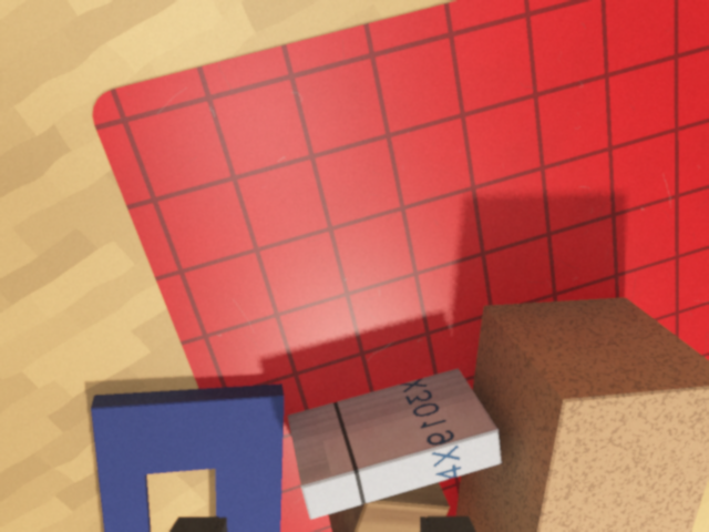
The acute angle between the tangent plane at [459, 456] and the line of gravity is 90°.
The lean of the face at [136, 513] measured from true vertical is 90°.
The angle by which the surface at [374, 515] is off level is 0°.
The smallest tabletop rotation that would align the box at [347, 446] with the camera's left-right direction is 10°.
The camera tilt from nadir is 26°.
